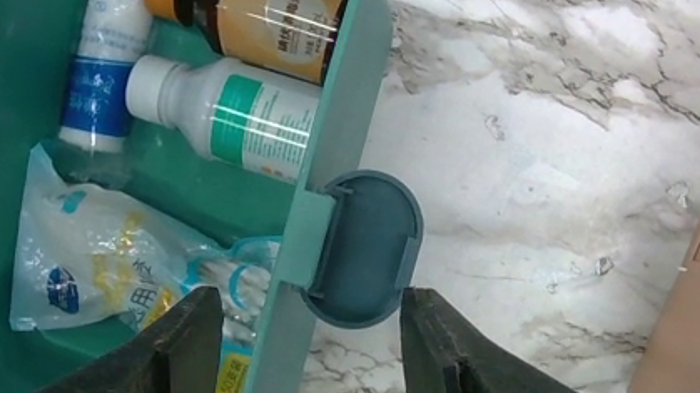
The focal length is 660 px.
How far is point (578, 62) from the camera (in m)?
0.293
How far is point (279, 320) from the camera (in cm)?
20.3
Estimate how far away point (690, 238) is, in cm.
28.8
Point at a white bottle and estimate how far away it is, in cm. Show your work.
Location: (246, 116)
Opposite edges: (205, 156), (233, 59)
Span in pixels = √((233 − 205)² + (156 − 59)²) = 101 px
Real span ≈ 4.2 cm
Distance from the camera = focal length × real span / span in pixels = 660 × 4.2 / 101 = 27.4 cm
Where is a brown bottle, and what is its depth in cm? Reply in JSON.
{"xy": [264, 14], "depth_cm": 26.6}
